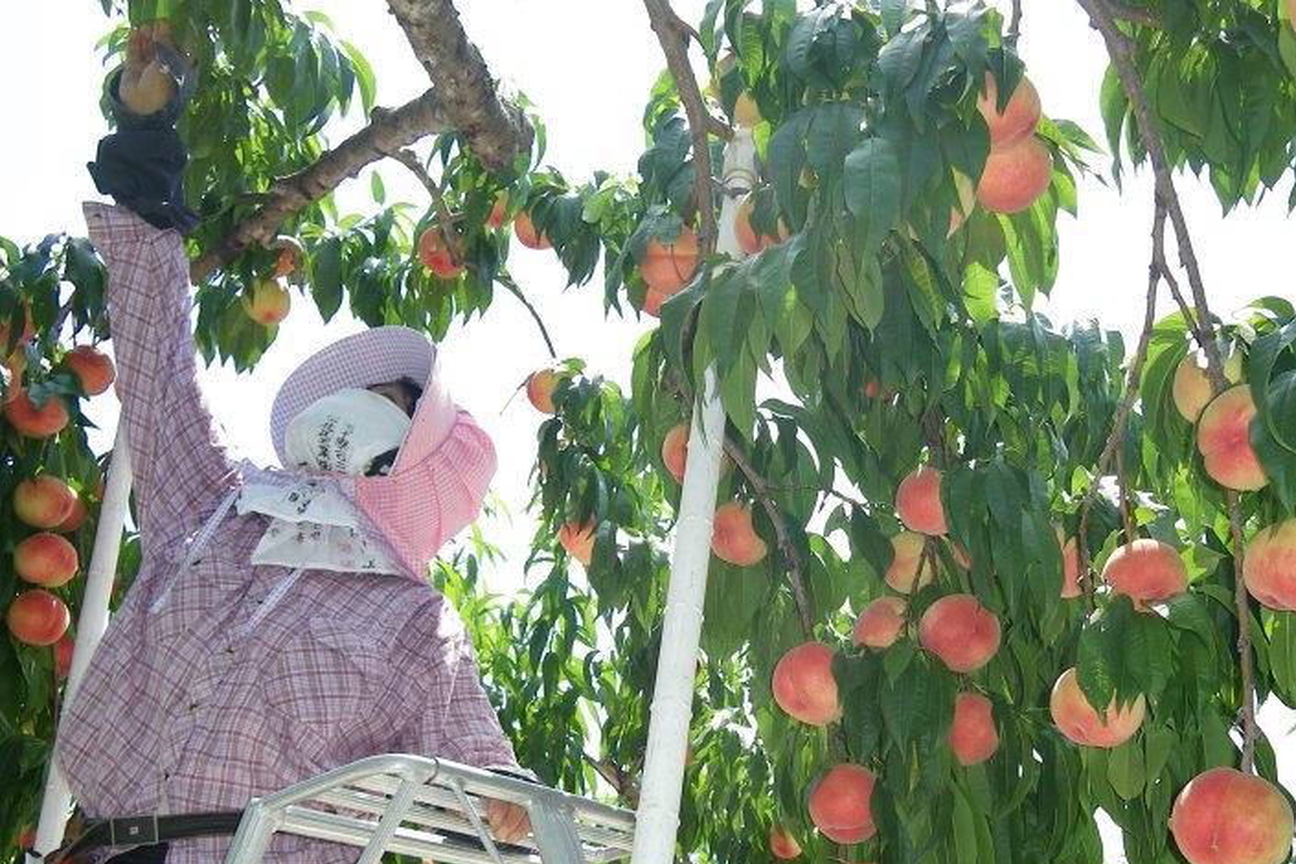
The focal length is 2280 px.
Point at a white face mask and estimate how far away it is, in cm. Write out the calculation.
Location: (346, 432)
Endpoints: (285, 443), (410, 421)
Span in the image = sqrt((410 - 285)^2 + (443 - 421)^2) = 127 px
Real span: about 14.3 cm
Distance from the camera = focal length * real span / span in the image = 2280 * 14.3 / 127 = 256.7 cm
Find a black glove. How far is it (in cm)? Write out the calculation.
Location: (149, 153)
Endpoints: (144, 219), (160, 46)
Span in the image = sqrt((160 - 144)^2 + (219 - 46)^2) = 174 px
Real span: about 19.1 cm
Distance from the camera = focal length * real span / span in the image = 2280 * 19.1 / 174 = 250.3 cm
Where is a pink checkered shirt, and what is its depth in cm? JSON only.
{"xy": [225, 657], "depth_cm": 237.1}
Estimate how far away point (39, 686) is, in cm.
315.3
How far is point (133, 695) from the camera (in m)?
2.404
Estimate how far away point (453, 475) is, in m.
2.598
